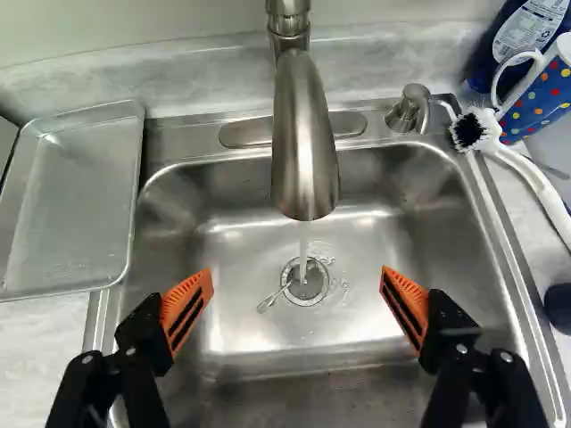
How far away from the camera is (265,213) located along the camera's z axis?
52.1cm

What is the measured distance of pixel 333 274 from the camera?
512mm

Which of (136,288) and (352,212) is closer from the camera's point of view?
(136,288)

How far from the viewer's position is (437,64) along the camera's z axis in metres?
0.367

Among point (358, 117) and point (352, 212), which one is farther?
point (352, 212)

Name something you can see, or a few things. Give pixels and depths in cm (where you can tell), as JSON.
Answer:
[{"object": "sink", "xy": [255, 249], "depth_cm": 52.4}, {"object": "blue mug", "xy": [535, 102]}, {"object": "blue bottle", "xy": [525, 28], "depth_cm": 26.6}, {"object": "soap pump", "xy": [409, 109], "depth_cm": 34.4}, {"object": "tap", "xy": [304, 152], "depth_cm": 13.5}, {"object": "brush", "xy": [471, 130], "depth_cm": 32.8}]

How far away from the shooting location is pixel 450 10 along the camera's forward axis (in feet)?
1.029

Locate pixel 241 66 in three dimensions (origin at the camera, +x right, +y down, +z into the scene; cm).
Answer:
(-8.6, -25.5, 34.4)

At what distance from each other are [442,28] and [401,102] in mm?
128

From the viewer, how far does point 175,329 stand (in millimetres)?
128

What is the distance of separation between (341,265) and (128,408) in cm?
47.2

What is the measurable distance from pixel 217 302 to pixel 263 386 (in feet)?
0.641

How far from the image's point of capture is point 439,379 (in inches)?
3.54

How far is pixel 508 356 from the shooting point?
0.097 metres

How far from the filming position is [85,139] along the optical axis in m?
0.373

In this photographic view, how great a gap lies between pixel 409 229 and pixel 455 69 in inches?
12.45

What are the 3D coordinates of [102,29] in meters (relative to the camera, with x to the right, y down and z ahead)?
(-0.274, -0.276, 0.288)

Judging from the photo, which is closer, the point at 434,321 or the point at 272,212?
the point at 434,321
